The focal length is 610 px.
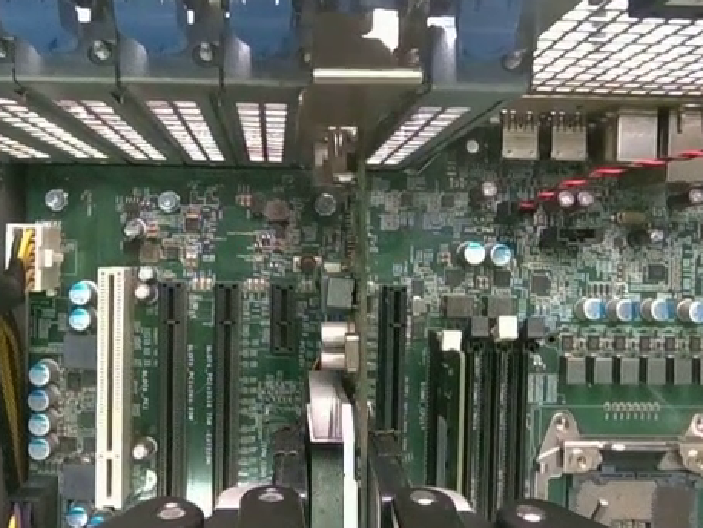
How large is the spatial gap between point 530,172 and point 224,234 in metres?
0.119

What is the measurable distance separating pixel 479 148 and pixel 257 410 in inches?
5.10

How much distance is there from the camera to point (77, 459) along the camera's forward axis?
0.709 feet

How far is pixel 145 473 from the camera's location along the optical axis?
219mm

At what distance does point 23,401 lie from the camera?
0.688ft

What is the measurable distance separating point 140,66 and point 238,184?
0.361 feet

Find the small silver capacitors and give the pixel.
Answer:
(333, 341)

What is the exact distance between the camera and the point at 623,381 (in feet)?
0.777

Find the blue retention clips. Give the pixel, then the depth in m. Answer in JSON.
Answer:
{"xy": [252, 3], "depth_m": 0.103}

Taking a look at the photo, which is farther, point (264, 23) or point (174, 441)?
point (174, 441)

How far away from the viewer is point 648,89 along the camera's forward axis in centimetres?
20.0

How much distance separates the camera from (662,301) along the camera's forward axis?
9.31 inches

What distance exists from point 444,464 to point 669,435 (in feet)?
0.308

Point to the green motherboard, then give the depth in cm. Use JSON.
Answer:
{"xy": [264, 272], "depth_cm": 22.6}

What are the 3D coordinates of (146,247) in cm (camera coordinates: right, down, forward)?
(-7.7, -0.6, 22.0)

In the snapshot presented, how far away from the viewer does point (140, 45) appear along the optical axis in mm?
114

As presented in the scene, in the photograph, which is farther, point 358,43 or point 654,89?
point 654,89

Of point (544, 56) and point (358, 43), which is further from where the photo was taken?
point (544, 56)

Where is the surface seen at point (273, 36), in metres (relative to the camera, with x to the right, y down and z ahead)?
(-0.014, -0.042, 0.111)

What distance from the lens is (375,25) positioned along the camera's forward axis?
0.120 meters
